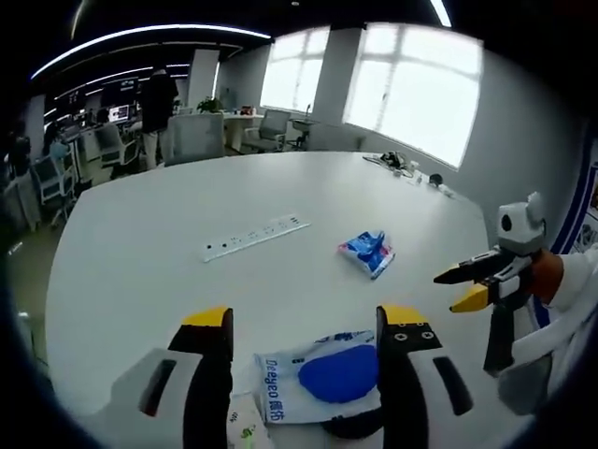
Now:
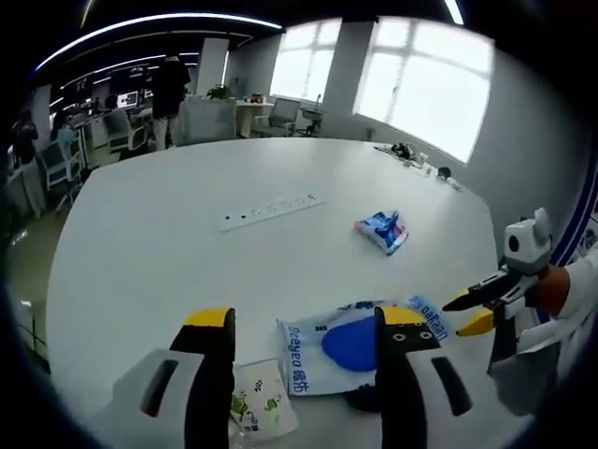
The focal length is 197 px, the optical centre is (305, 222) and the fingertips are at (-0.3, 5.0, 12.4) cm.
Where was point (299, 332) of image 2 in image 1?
[276, 365]
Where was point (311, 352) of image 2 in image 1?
[288, 384]
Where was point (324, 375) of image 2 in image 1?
[301, 406]
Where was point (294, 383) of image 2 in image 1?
[271, 413]
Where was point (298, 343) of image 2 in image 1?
[275, 376]
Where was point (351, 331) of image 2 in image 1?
[329, 363]
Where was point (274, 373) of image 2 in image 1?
[249, 405]
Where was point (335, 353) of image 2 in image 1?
[313, 385]
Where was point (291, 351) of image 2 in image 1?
[268, 383]
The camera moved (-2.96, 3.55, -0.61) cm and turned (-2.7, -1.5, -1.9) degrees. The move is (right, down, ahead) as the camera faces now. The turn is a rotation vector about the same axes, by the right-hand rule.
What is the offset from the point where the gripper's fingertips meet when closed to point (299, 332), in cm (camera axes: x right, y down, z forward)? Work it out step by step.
In image 1: (276, 365)
Lens distortion: too large to triangulate
Estimated depth: about 22.0 cm
Right of the camera: about -0.7 cm
Down from the camera: about 13.8 cm
From the fingertips = (right, down, depth) - fingertips = (-0.7, 13.8, 22.0) - (-0.3, 5.0, 12.4) = (-0.4, 8.8, 9.6) cm
Is that point where the fingertips would close? no
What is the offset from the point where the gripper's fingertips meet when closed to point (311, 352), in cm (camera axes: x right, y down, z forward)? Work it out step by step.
In image 1: (288, 384)
Lens distortion: too large to triangulate
Estimated depth: about 19.8 cm
Right of the camera: about 0.8 cm
Down from the camera: about 15.4 cm
From the fingertips = (right, down, depth) - fingertips = (0.8, 15.4, 19.8) - (-0.3, 5.0, 12.4) = (1.1, 10.4, 7.4) cm
Is that point where the fingertips would close? no
